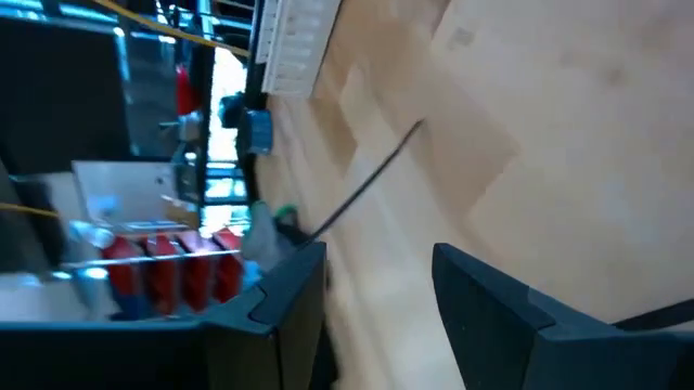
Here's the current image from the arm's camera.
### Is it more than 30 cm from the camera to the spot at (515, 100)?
No

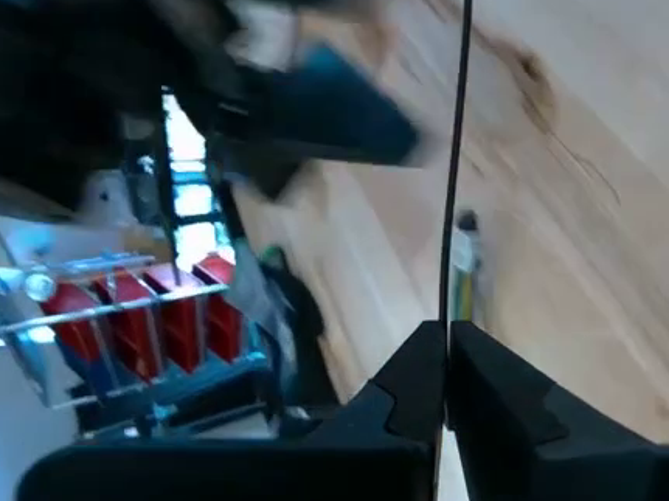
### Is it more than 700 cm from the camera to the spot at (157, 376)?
No

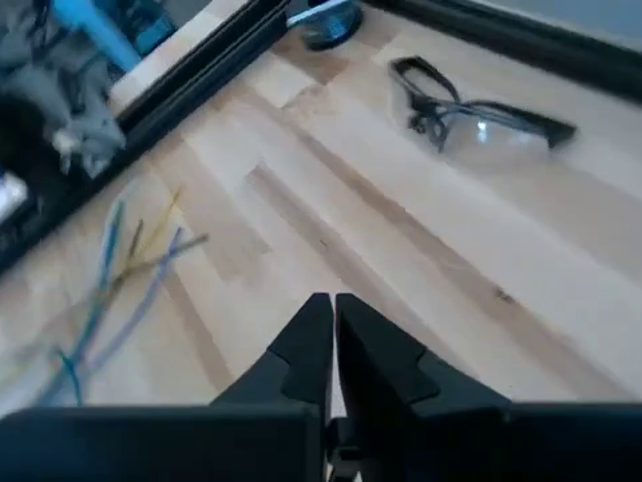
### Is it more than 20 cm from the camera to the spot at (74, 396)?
Yes

